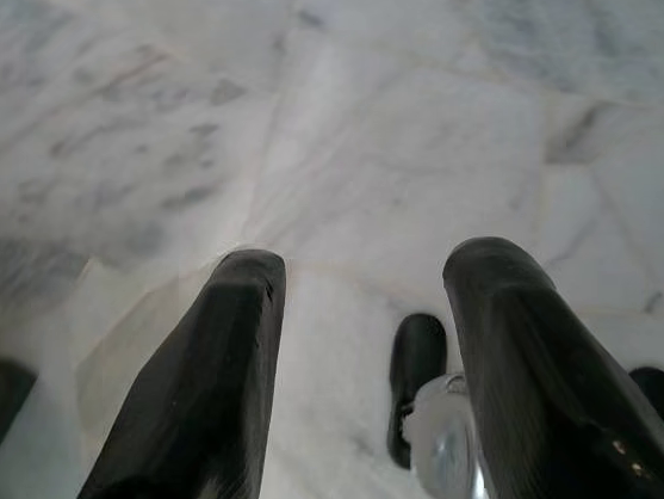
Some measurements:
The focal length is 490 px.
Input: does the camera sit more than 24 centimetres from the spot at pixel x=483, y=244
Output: no
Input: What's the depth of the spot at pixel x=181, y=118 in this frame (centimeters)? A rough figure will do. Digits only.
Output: 69
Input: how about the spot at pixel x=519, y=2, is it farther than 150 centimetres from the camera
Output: no
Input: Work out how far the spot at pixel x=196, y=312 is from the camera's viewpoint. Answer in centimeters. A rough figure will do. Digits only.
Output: 7
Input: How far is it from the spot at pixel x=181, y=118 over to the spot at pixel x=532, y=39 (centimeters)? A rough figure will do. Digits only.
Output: 50
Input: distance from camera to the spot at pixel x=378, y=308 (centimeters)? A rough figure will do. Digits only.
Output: 65
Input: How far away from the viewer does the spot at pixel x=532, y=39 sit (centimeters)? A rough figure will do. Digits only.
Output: 66
